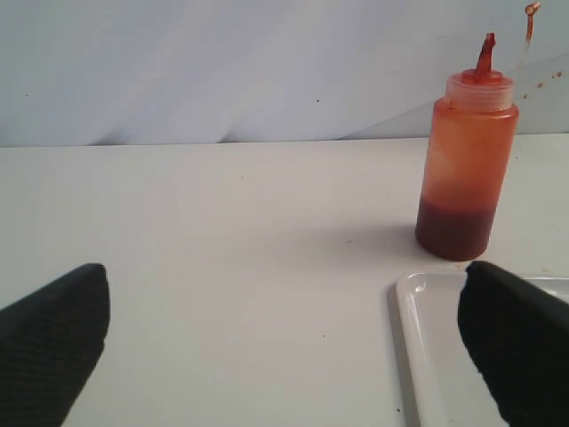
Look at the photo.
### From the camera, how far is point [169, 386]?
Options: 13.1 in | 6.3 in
13.1 in

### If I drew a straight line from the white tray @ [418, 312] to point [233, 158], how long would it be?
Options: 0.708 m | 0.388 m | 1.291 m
0.388 m

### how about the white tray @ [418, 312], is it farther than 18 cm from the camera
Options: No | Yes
Yes

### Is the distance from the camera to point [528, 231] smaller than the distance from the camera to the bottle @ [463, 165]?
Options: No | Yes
No

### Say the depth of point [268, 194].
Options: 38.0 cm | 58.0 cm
58.0 cm

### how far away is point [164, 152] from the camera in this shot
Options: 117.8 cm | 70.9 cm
70.9 cm

